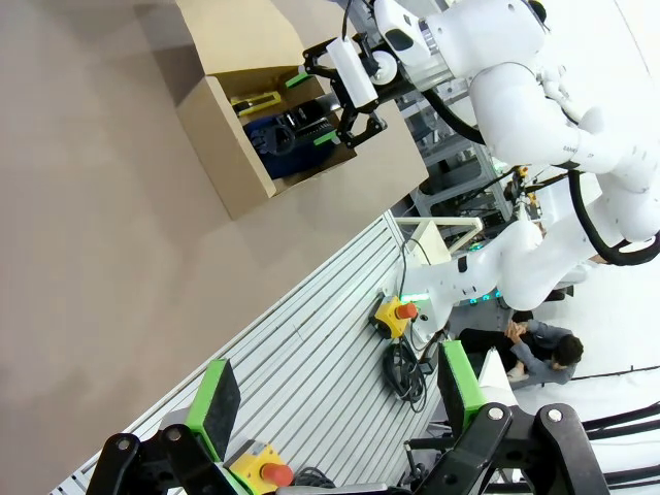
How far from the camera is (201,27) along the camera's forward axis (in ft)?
1.363

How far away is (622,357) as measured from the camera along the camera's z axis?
213.6 centimetres

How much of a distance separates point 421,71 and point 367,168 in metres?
0.417

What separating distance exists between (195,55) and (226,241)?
1.020 feet

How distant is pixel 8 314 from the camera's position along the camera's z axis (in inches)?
10.35

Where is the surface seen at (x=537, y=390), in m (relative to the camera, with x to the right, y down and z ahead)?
(1.625, 1.080, 2.514)

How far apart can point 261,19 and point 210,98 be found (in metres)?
0.208

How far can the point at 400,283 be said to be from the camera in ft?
3.325

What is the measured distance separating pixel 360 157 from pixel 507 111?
0.449 m

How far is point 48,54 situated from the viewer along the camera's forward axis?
1.074 ft

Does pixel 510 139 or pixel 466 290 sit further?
pixel 466 290

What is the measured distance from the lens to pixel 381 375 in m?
0.880

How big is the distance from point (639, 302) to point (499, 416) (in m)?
3.205

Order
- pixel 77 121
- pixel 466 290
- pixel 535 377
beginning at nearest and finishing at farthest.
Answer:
pixel 77 121 < pixel 466 290 < pixel 535 377

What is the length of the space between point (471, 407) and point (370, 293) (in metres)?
0.837

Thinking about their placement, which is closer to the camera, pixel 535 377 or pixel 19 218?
pixel 19 218

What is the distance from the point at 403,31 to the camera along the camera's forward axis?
1.148 ft

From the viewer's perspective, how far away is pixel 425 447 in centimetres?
68.2

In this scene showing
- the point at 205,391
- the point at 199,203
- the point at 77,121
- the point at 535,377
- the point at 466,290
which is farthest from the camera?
the point at 535,377

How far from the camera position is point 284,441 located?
2.060 feet

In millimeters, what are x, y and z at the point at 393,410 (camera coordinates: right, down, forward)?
(156, 398, 883)

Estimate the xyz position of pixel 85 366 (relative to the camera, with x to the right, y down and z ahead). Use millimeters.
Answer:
(-251, 116, 313)

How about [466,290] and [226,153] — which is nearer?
[226,153]
